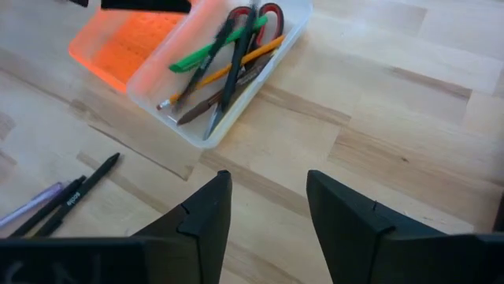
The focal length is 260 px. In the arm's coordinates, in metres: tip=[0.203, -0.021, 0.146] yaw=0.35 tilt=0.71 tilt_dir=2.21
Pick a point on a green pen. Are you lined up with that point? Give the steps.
Green pen: pixel (193, 59)
Spot straight below the gripper: (299, 209)
Offset right in the picture ≈ -0.120 m
Offset up in the picture ≈ 0.182 m
Picture right, in the arm's axes = (cos(yaw), sin(yaw)) = (cos(0.35), sin(0.35)) = (0.939, 0.343)
Picture up, in the arm's axes = (-sin(yaw), cos(yaw)) = (-0.343, 0.939)
Move = offset right × picture right + offset up × picture up = -0.120 × (0.939, 0.343) + 0.182 × (-0.343, 0.939) = (-0.175, 0.130) m
New position = tip + move = (0.203, -0.021) + (-0.175, 0.130) = (0.028, 0.109) m
Distance to move = √((-0.175)² + 0.130²) = 0.218 m
Lined up (within 0.02 m)? 0.218 ≥ 0.02, so no
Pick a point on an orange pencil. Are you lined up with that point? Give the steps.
Orange pencil: pixel (276, 42)
Spot straight below the gripper: (299, 209)
Offset right in the picture ≈ -0.014 m
Offset up in the picture ≈ 0.188 m
Picture right, in the arm's axes = (cos(yaw), sin(yaw)) = (cos(0.35), sin(0.35)) = (0.939, 0.343)
Picture up, in the arm's axes = (-sin(yaw), cos(yaw)) = (-0.343, 0.939)
Move = offset right × picture right + offset up × picture up = -0.014 × (0.939, 0.343) + 0.188 × (-0.343, 0.939) = (-0.078, 0.172) m
New position = tip + move = (0.203, -0.021) + (-0.078, 0.172) = (0.125, 0.151) m
Distance to move = √((-0.078)² + 0.172²) = 0.189 m
Lined up (within 0.02 m)? 0.189 ≥ 0.02, so no
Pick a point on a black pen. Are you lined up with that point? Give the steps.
Black pen: pixel (55, 221)
Spot straight below the gripper: (299, 209)
Offset right in the picture ≈ -0.283 m
Offset up in the picture ≈ -0.013 m
Picture right, in the arm's axes = (cos(yaw), sin(yaw)) = (cos(0.35), sin(0.35)) = (0.939, 0.343)
Picture up, in the arm's axes = (-sin(yaw), cos(yaw)) = (-0.343, 0.939)
Move = offset right × picture right + offset up × picture up = -0.283 × (0.939, 0.343) + (-0.013) × (-0.343, 0.939) = (-0.261, -0.109) m
New position = tip + move = (0.203, -0.021) + (-0.261, -0.109) = (-0.058, -0.130) m
Distance to move = √((-0.261)² + (-0.109)²) = 0.283 m
Lined up (within 0.02 m)? 0.283 ≥ 0.02, so no
